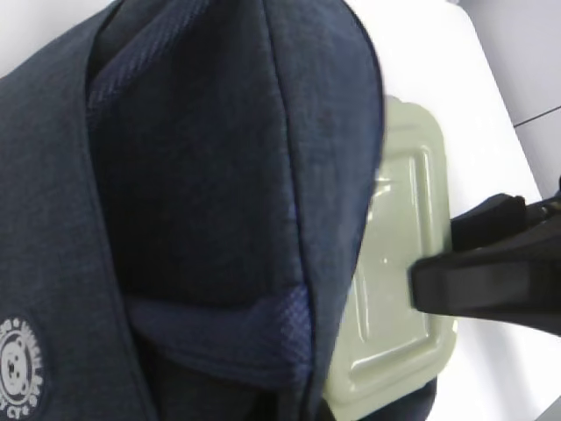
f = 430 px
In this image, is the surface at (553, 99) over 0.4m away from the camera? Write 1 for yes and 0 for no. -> 1
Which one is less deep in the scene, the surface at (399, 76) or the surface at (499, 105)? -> surface at (399, 76)
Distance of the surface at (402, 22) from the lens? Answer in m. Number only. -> 0.620
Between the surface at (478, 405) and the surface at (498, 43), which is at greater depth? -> surface at (498, 43)
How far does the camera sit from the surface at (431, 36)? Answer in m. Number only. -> 0.653
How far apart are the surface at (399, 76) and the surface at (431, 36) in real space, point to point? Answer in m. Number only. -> 0.139
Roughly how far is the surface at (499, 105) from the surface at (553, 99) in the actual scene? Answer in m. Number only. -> 0.079
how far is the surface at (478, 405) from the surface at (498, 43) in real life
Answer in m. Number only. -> 0.540
